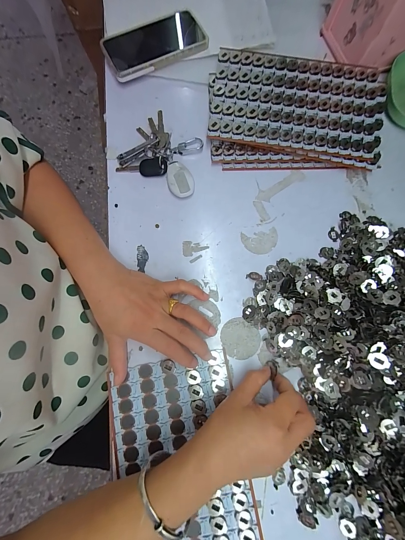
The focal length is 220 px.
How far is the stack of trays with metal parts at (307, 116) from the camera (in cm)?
35.4
